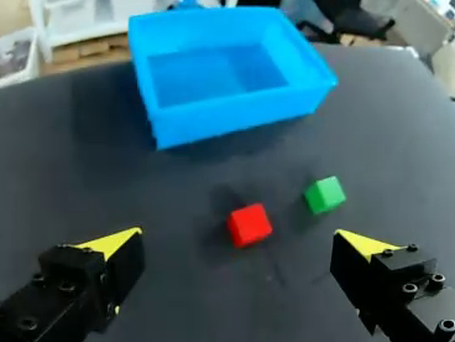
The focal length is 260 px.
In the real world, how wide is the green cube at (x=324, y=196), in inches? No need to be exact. around 2in
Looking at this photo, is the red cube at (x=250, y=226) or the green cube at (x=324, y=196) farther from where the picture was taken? the green cube
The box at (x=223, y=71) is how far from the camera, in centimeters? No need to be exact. around 37cm
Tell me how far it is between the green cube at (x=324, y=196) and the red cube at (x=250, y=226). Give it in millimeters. around 90mm
